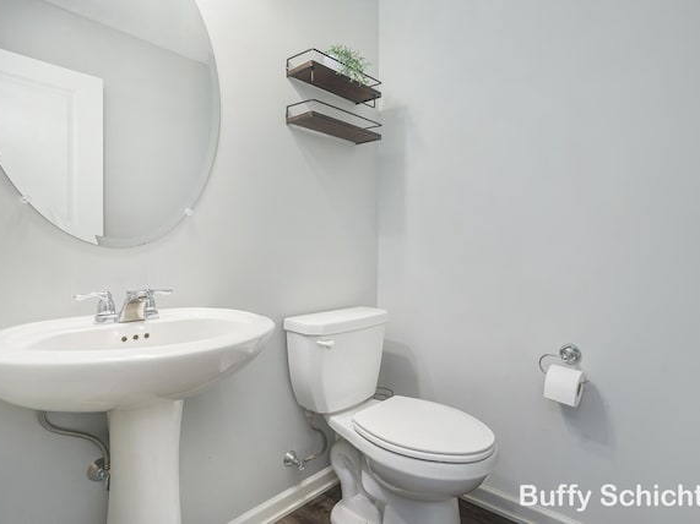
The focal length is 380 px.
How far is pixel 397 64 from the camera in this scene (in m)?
1.88

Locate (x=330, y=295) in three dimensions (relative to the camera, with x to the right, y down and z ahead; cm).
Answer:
(-9, 15, 171)

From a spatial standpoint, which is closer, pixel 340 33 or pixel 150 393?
pixel 150 393

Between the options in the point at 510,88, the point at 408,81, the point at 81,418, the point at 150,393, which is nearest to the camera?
the point at 150,393

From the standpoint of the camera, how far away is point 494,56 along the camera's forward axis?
1.56m

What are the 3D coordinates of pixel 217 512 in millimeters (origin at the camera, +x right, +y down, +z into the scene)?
(-447, 848, 1301)

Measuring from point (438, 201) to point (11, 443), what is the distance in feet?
5.32

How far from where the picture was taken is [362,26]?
1.85m

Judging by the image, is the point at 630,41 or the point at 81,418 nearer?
the point at 81,418

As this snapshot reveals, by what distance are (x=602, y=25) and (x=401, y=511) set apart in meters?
1.80

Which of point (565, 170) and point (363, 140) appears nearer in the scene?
point (565, 170)

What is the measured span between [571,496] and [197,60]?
6.58ft

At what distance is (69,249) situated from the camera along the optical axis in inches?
40.2

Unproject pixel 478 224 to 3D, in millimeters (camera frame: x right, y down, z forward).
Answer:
(546, -159, 1613)

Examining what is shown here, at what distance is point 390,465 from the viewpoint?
1.14 metres

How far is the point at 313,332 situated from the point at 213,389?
15.0 inches

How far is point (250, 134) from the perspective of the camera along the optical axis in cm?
140

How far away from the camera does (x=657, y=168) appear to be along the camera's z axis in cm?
122

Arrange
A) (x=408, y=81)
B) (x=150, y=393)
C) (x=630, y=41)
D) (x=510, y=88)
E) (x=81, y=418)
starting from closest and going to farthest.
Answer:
(x=150, y=393)
(x=81, y=418)
(x=630, y=41)
(x=510, y=88)
(x=408, y=81)

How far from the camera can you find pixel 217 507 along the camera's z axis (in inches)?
51.2

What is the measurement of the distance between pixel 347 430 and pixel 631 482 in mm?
968

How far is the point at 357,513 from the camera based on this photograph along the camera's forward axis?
1.42 m

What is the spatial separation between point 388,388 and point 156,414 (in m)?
1.21
